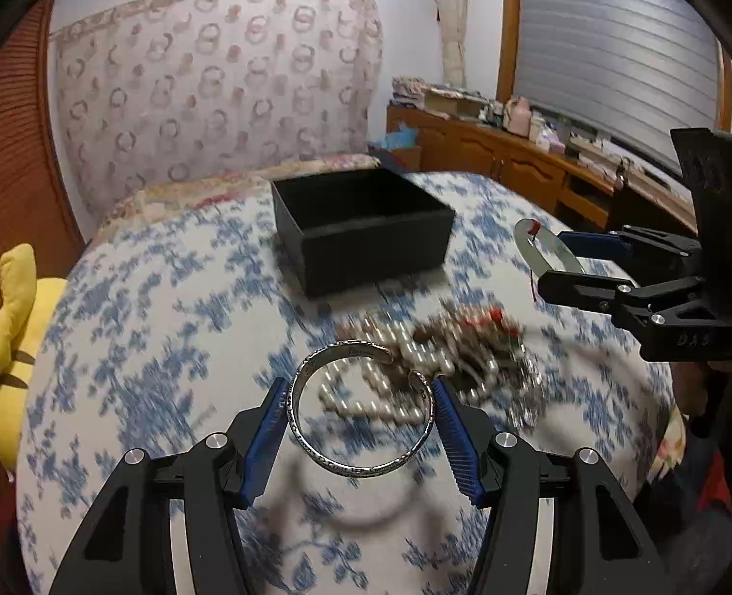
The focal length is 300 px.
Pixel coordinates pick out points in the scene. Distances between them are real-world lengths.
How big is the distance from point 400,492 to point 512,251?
0.890 feet

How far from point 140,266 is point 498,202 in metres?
0.485

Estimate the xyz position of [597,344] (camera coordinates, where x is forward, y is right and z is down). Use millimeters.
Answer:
(201, 204, 40)

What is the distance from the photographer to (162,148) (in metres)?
1.442

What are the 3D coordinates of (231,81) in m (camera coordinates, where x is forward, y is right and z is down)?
(1.406, -0.862, -1.414)

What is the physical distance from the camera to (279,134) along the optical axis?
1.813 meters

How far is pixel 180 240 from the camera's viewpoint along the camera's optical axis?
11.41 inches

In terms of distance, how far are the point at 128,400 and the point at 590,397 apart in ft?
1.065

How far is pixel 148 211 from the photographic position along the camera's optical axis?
0.930 metres

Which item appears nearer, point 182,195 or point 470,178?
point 470,178

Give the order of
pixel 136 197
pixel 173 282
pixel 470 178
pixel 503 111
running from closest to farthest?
pixel 173 282 < pixel 470 178 < pixel 136 197 < pixel 503 111

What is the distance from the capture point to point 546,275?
0.136m

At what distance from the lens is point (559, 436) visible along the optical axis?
143 millimetres

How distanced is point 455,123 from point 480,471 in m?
1.881

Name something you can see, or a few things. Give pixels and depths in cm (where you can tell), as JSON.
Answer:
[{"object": "silver open cuff bracelet", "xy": [309, 448]}, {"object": "wooden sideboard", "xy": [508, 157], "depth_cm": 129.0}, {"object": "open black box", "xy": [363, 230], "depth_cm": 19.9}, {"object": "yellow plush toy", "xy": [12, 346]}]

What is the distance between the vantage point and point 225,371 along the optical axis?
17.2 cm

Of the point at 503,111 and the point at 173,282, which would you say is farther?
the point at 503,111

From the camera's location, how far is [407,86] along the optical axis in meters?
1.827
